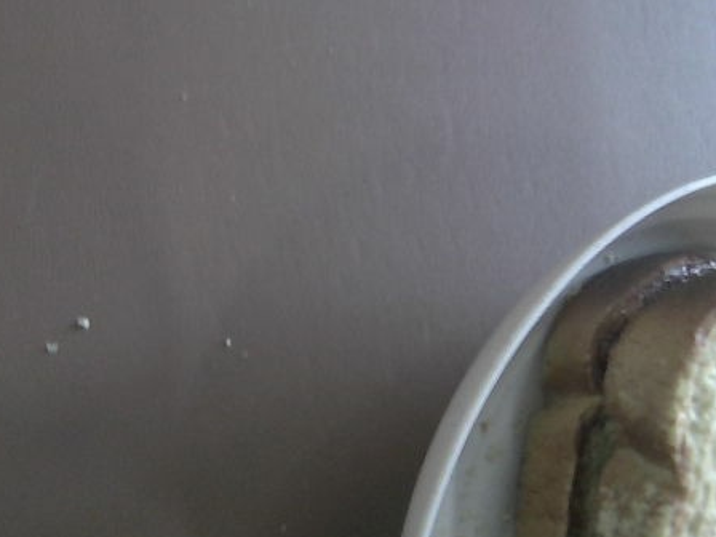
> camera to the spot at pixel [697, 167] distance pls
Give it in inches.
9.8 in.
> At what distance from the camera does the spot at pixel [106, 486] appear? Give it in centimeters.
17.5 cm.
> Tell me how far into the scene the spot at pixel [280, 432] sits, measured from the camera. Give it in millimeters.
191 mm.
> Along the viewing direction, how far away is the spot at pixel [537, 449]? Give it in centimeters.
17.2 cm.
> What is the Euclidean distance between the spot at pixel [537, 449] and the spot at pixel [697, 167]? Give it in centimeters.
12.9 cm.
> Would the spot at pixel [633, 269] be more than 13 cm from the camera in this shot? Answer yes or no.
Yes.
